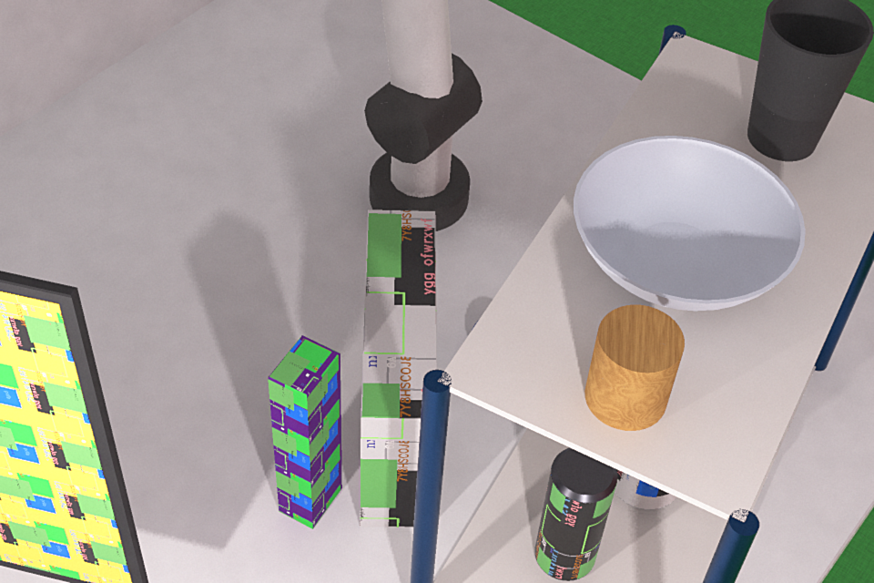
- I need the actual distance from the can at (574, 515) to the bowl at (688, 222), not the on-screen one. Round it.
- Approx. 25 cm.
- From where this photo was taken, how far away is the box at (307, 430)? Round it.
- Approx. 105 cm.
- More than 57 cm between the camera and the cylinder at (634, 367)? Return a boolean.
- True
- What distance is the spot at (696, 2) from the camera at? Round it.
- Approx. 300 cm.
